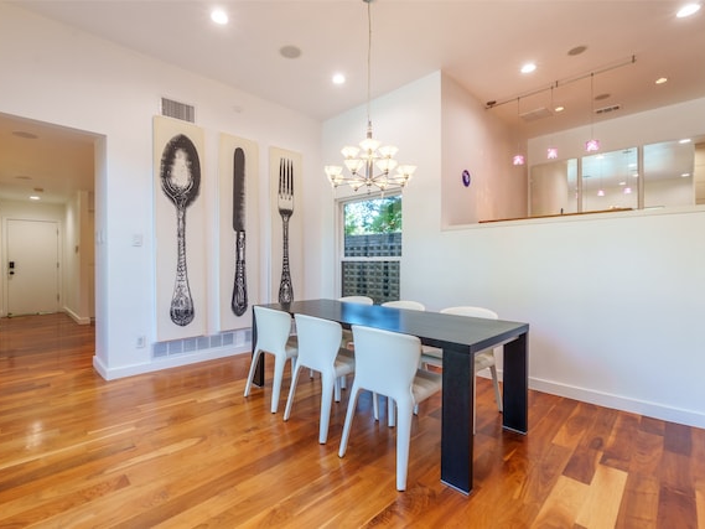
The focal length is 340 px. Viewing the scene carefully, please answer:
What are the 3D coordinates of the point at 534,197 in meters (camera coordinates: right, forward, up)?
(3.18, 6.11, 1.17)

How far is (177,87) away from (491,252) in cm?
392

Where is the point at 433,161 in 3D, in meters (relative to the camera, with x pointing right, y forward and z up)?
(0.94, 4.06, 1.21)

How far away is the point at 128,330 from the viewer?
347 cm

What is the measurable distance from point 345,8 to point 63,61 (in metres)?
2.62

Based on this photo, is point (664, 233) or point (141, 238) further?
point (141, 238)

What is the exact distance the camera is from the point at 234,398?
117 inches

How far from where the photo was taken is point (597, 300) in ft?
9.98

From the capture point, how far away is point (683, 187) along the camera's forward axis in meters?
4.92

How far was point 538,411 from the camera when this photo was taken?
284 centimetres

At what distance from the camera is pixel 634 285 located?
113 inches

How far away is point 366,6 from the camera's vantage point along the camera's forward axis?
2.92 meters

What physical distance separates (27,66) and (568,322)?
210 inches

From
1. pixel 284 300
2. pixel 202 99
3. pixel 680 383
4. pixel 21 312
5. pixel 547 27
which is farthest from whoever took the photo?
pixel 21 312

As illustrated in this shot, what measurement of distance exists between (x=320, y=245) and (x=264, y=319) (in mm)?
2628

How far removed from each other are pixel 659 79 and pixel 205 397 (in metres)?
6.16

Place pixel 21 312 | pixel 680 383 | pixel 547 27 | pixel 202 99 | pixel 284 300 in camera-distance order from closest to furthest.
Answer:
pixel 680 383 < pixel 547 27 < pixel 202 99 < pixel 284 300 < pixel 21 312

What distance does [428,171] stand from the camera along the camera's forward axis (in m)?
4.09

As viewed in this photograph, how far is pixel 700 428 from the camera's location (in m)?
2.59

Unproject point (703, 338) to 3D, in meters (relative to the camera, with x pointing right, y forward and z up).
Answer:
(2.58, 2.62, -0.55)

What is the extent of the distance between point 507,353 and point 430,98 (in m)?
3.05

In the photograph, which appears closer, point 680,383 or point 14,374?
point 680,383

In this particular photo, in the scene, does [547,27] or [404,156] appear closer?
[547,27]
